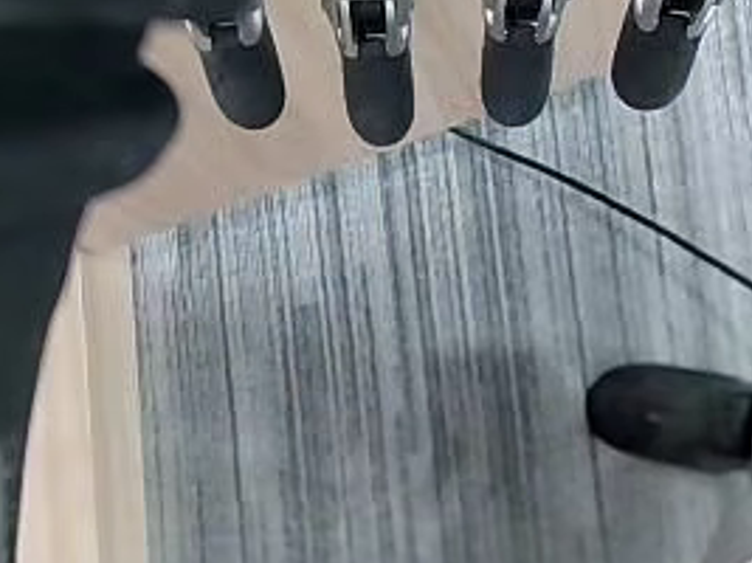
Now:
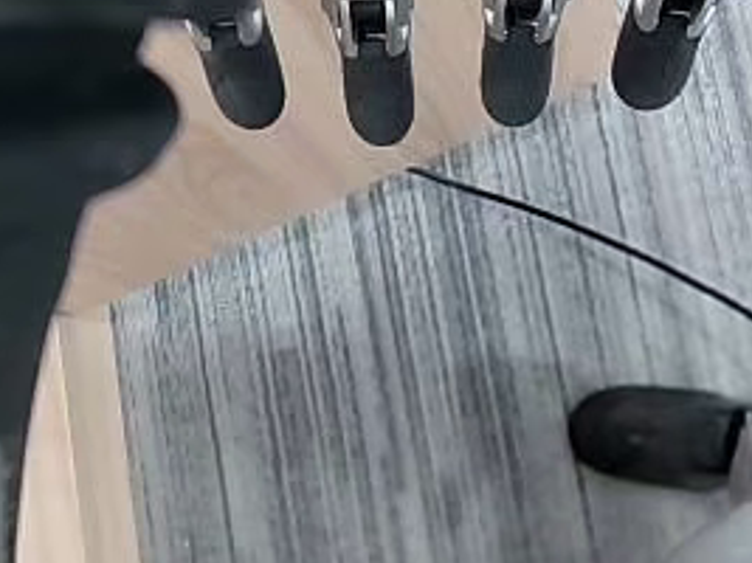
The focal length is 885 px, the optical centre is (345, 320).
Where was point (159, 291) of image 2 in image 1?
[181, 235]
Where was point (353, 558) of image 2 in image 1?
[361, 516]
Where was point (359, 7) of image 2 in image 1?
on the gripper
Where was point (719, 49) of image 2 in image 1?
out of view
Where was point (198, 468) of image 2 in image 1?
[211, 417]
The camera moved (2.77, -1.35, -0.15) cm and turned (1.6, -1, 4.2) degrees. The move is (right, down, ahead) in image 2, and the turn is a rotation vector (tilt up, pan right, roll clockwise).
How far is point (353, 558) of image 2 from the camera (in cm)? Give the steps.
Same point in image 1: (361, 516)
Lens distortion: small
Without the rotation = (361, 516) rotated by (-1.6, 1, -4.2) degrees = (392, 540)
Disparity in x = 392 - 353 = 39 px
Pixels from centre = 392 - 345 = 47 px
Depth = (focal length * move right - pixels from centre * move ahead) / disparity = (885 * 2.77 - 47 * (-0.15)) / 39 = (2451.45 - (-7.05)) / 39 = 2458.5 / 39 = 63.0 cm
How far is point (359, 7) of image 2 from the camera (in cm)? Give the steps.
Same point in image 1: it moves with the camera, so can't triangulate
Depth ≈ 15.3 cm
